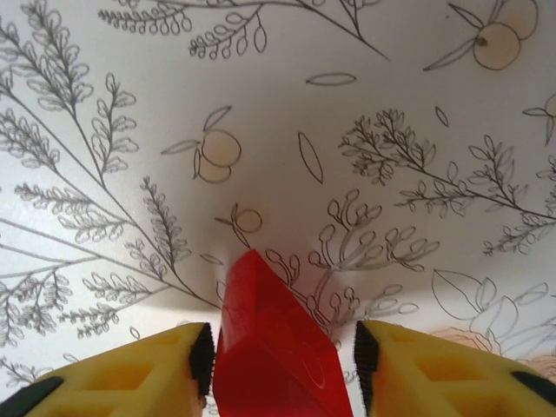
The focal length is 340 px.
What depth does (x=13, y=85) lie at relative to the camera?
7.2 centimetres

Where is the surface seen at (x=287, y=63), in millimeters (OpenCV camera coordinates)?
(1, -31, 73)

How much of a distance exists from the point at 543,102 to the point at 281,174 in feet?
0.214

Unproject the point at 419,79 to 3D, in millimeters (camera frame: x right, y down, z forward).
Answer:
(31, -29, 76)

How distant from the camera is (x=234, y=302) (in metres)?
0.083

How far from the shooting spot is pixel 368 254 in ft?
0.316

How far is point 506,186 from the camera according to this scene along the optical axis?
89 mm

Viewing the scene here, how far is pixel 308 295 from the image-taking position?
3.99 inches

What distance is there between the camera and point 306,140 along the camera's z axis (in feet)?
0.266

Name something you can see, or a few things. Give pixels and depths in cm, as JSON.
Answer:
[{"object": "red brick", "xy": [274, 321], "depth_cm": 8.3}]

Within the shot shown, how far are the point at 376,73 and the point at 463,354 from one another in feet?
0.206

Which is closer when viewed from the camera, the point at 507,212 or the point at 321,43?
the point at 321,43

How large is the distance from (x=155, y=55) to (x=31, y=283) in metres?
0.073

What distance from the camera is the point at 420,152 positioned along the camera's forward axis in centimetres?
8.4

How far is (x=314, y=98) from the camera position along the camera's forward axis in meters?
0.077

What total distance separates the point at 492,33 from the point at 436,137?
0.95 inches
